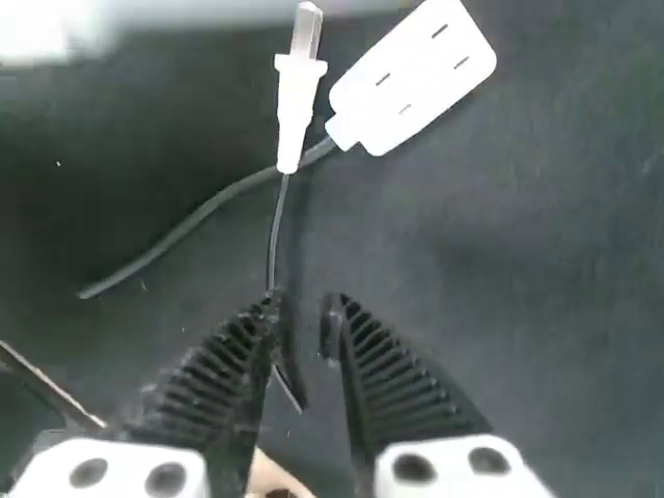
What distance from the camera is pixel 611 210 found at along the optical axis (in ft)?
0.617

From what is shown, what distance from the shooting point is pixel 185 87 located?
0.171m

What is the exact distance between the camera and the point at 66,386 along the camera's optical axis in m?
0.230

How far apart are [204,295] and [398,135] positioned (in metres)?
0.107

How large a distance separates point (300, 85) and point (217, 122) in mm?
35

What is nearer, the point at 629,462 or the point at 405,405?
the point at 405,405

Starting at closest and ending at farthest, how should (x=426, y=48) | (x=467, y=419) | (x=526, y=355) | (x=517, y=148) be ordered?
(x=467, y=419) < (x=426, y=48) < (x=517, y=148) < (x=526, y=355)

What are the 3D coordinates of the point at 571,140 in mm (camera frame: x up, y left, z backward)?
(38, -92, -177)

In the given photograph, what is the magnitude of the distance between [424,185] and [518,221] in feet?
0.136

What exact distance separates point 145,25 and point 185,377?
0.127m

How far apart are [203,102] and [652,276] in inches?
7.71

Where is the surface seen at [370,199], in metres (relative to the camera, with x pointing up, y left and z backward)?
(0.017, -0.018, -0.188)

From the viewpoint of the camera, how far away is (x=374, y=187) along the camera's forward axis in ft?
0.609

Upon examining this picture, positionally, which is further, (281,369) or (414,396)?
(281,369)

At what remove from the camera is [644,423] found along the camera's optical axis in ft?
0.763

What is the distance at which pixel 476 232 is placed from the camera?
0.193 meters

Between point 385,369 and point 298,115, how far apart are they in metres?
0.102

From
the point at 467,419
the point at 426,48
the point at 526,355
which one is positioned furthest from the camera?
the point at 526,355

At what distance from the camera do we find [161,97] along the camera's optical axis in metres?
0.173

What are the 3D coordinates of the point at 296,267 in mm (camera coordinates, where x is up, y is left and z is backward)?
(-10, 13, -201)

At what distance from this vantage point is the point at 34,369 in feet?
0.743

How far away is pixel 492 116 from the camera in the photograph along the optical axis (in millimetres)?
174

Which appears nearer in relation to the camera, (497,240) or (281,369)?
(497,240)
